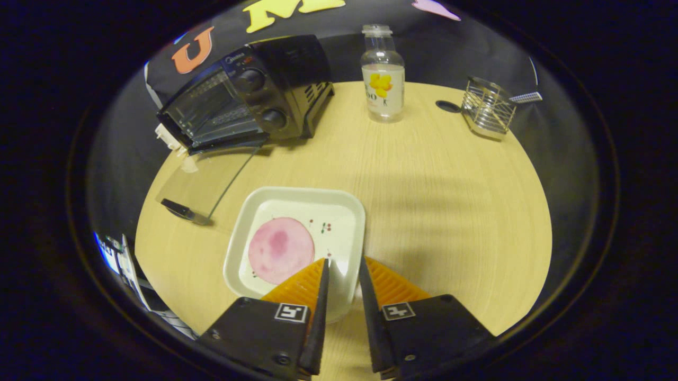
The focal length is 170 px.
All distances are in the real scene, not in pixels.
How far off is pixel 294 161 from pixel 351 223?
0.13 m

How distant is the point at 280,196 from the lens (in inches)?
7.68

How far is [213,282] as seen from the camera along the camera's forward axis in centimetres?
15.6

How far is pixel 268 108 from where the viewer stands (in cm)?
18.0

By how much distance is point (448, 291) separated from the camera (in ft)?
0.36

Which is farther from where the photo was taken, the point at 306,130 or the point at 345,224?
the point at 306,130

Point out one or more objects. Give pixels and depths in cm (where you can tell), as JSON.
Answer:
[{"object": "white square plate", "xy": [296, 193], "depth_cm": 18.6}, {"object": "clear bottle", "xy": [382, 79]}, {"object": "oven", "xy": [249, 95], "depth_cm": 15.4}, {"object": "wire basket", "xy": [487, 108]}]

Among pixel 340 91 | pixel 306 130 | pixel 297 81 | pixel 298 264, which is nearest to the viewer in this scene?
pixel 298 264

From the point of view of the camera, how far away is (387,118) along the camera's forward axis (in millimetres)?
237

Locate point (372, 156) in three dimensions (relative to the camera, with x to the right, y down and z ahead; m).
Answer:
(0.043, -0.056, 0.211)

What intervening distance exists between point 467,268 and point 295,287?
0.517ft

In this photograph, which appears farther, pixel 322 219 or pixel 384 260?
pixel 322 219

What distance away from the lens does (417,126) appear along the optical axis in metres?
0.23

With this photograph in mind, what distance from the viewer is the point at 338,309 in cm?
11.9

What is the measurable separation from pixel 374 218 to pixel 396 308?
11.2cm

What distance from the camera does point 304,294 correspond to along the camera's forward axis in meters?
0.09

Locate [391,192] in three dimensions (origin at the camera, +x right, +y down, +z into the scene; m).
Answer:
(0.056, -0.003, 0.179)
